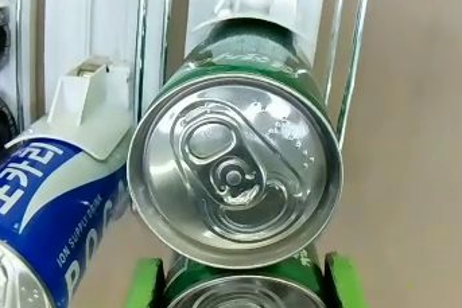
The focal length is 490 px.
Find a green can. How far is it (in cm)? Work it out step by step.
Position in the image: (236, 163)
Opposite edges: (165, 88), (330, 215)
Apparent span = √((330 - 165)² + (215 - 88)²) = 208 px
Actual span ≈ 4.7 cm
Depth = focal length × actual span / apparent span = 490 × 4.7 / 208 = 11.1 cm
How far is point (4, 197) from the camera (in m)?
0.143
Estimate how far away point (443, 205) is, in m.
0.275
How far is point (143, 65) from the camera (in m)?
0.240
